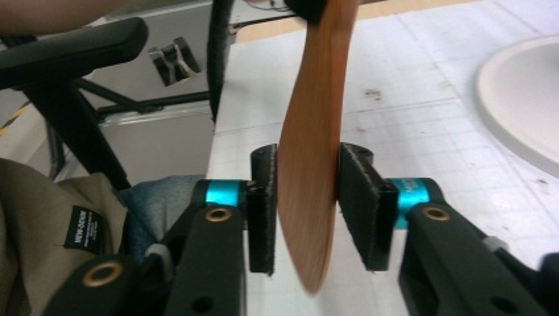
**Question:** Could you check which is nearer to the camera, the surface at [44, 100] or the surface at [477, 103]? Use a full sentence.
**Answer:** In the comparison between the surface at [44, 100] and the surface at [477, 103], the closer to the camera is the surface at [477, 103].

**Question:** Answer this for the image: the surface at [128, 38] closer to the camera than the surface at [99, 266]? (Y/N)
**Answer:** N

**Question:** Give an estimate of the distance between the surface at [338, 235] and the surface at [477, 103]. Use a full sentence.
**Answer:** The Euclidean distance from the surface at [338, 235] to the surface at [477, 103] measures 7 in.

